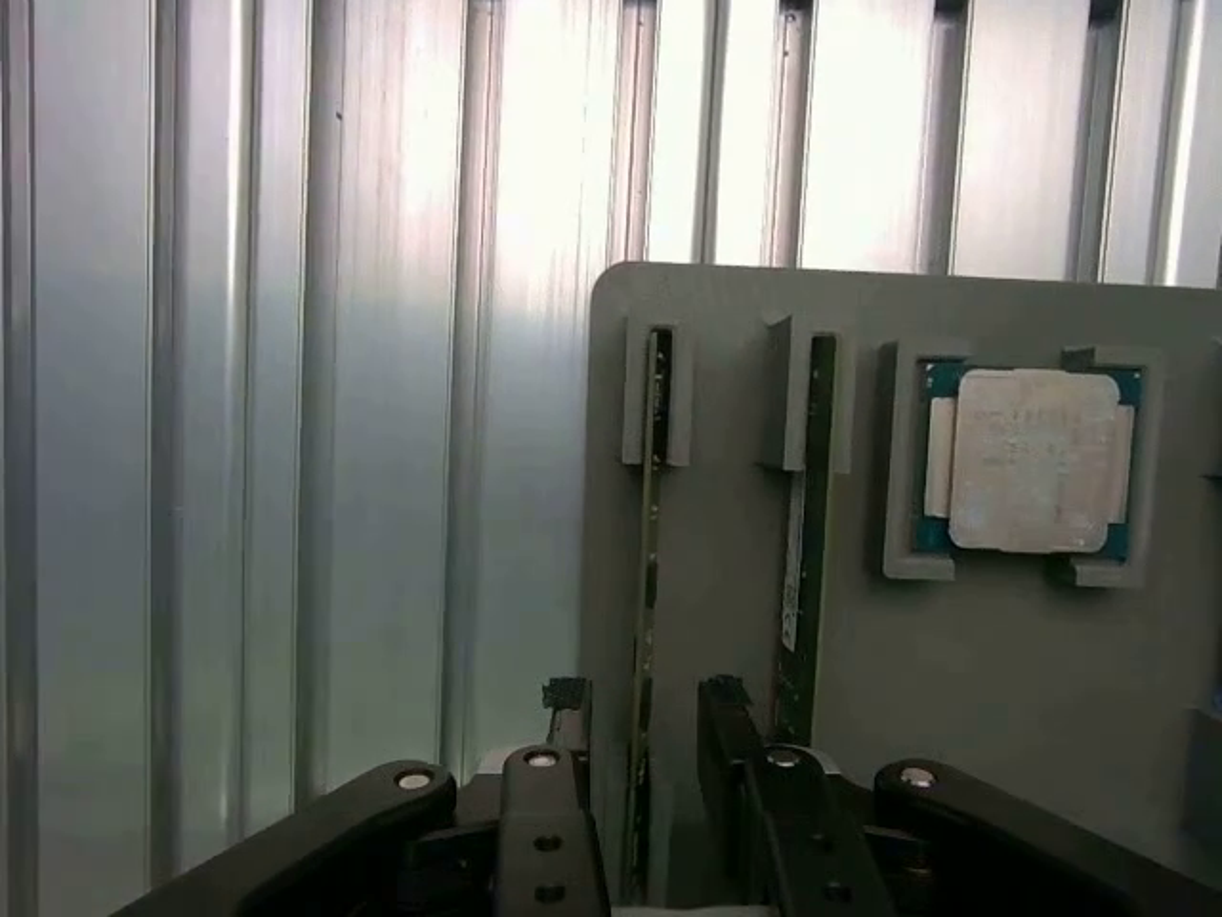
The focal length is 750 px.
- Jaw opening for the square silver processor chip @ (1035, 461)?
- ~0.043 meters
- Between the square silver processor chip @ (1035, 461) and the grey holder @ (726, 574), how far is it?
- ~0.078 meters
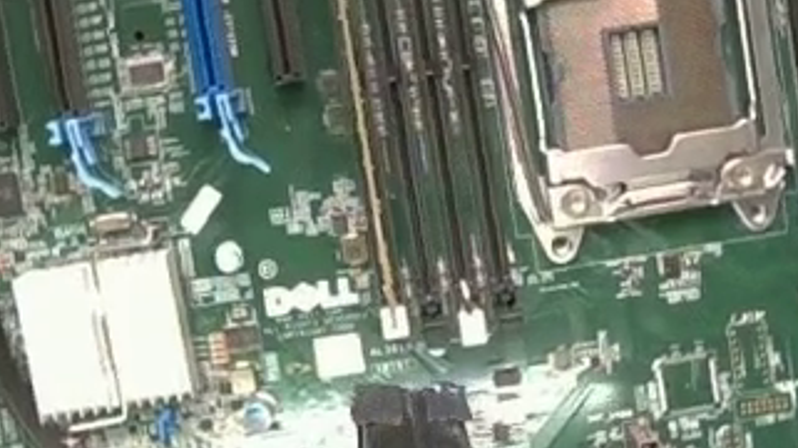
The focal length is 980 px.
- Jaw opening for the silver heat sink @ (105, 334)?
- ~0.045 meters
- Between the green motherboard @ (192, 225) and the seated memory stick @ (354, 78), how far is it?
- ~0.062 meters
